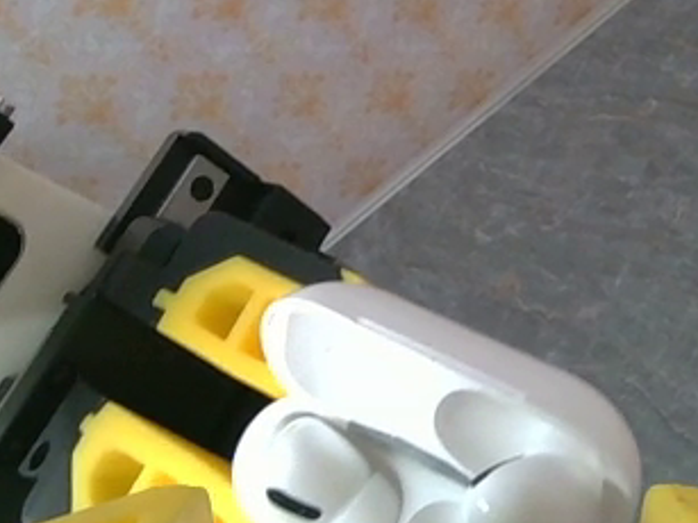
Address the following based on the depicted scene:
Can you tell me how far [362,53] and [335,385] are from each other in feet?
2.39

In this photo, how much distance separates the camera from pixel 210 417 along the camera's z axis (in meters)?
0.20

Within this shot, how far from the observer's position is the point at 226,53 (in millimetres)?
777

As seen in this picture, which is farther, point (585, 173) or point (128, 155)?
point (128, 155)

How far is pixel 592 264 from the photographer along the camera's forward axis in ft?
2.17

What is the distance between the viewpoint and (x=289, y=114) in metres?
0.83

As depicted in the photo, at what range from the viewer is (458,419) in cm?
12.2

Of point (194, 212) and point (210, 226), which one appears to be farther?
point (194, 212)

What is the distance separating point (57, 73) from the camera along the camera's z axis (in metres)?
0.73

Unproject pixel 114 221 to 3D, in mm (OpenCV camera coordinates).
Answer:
(-53, -9, 207)

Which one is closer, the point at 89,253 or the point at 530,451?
the point at 530,451

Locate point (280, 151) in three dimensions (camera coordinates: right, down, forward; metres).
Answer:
(-0.064, -0.106, 0.854)

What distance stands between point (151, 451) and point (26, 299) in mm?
55

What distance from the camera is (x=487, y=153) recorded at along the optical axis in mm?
790

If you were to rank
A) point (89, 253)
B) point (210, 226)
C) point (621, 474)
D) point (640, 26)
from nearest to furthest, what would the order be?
point (621, 474), point (210, 226), point (89, 253), point (640, 26)

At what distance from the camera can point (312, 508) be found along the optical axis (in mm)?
129

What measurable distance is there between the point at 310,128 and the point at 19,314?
670mm

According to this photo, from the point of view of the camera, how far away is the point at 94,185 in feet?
2.62

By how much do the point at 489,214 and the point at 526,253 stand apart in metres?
0.06

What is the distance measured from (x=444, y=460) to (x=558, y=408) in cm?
1.9

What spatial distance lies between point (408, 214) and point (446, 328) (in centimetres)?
67.6

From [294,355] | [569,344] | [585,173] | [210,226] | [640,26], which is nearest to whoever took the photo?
[294,355]

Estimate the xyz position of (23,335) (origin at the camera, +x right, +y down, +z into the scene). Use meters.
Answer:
(-0.070, 0.016, 0.199)
